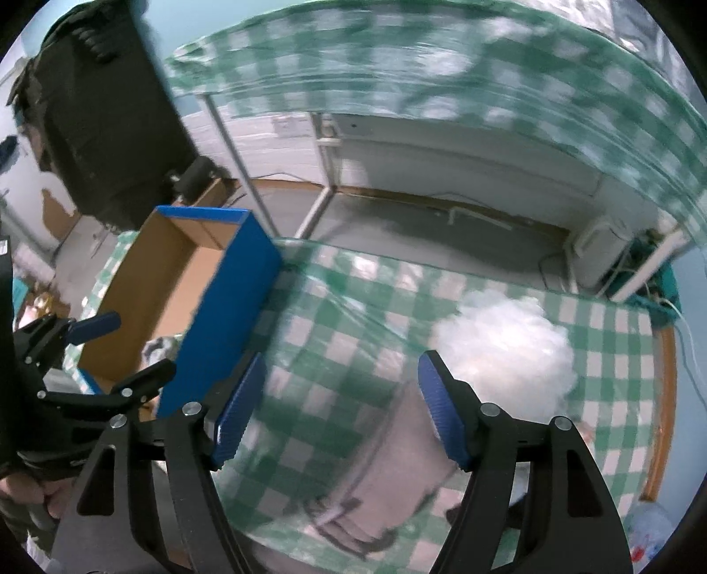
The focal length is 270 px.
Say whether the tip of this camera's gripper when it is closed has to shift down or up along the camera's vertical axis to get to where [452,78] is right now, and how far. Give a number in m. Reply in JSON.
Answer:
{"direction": "up", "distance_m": 0.261}

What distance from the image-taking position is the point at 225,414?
0.239 ft

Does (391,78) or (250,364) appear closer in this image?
(250,364)

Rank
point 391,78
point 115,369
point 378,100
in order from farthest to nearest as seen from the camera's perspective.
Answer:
1. point 115,369
2. point 378,100
3. point 391,78

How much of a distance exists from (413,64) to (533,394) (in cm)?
34.6

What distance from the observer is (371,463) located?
0.769ft

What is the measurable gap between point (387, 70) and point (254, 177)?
0.998 metres

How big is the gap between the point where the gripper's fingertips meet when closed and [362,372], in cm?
18.8

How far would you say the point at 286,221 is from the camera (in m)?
0.973

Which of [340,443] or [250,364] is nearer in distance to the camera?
[250,364]

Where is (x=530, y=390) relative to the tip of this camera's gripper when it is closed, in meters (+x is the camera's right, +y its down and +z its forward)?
(0.148, 0.046, 0.037)

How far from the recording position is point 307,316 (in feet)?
1.100

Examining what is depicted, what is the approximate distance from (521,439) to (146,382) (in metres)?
0.190

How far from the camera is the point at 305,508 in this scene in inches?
8.53

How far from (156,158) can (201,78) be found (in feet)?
2.531

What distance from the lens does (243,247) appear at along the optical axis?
30.0cm

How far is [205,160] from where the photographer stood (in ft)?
3.228

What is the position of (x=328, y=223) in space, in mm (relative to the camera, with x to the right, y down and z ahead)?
(-48, -217, 938)

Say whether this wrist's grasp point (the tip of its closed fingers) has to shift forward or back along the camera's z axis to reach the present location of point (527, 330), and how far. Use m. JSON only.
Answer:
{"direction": "forward", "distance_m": 0.061}

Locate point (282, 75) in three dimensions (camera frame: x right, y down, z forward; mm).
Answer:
(-83, -290, 288)

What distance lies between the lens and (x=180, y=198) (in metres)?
0.965

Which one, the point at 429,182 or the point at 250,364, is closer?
the point at 250,364

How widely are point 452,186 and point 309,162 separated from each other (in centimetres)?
51.3

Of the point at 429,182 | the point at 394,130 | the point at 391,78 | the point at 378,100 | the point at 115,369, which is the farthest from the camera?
the point at 429,182

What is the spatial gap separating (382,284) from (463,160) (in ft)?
1.912

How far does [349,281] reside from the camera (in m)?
0.356

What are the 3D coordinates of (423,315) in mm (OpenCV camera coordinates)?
(100, 37, 325)
